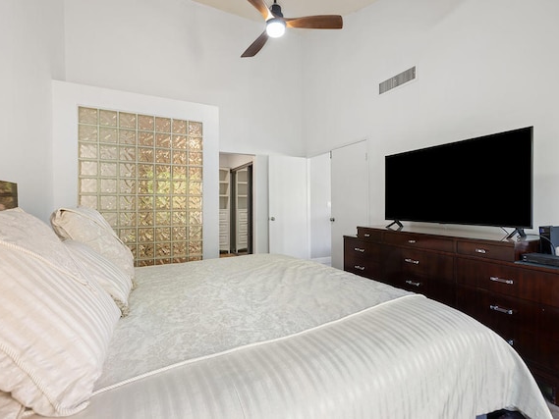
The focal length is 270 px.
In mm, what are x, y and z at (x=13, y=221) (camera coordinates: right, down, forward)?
(-749, 33, 737)

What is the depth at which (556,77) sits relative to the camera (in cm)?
208

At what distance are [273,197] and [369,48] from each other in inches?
100

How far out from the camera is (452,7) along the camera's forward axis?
2750 mm

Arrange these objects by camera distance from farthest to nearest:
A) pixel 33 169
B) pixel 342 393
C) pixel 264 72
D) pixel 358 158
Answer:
pixel 264 72, pixel 358 158, pixel 33 169, pixel 342 393

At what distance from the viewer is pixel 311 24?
2675 millimetres

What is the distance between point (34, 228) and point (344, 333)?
39.7 inches

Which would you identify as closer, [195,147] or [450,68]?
[450,68]

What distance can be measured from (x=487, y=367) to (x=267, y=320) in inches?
31.7

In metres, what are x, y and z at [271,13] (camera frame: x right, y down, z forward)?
(-0.08, -1.81, 2.50)

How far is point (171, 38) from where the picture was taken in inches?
150

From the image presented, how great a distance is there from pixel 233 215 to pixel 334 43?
3997 mm

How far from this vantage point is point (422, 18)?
9.94 ft

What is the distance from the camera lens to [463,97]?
267cm

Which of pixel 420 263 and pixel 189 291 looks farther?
pixel 420 263

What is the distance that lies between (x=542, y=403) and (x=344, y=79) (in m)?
4.06

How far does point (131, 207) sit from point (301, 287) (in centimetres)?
255

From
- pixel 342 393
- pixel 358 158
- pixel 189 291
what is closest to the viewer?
pixel 342 393

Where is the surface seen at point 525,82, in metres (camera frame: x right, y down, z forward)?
(1.96, -1.02, 2.25)

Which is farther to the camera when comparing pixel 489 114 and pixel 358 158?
pixel 358 158

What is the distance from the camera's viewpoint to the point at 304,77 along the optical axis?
16.3ft

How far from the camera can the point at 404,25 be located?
323 cm

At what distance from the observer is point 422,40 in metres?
3.03
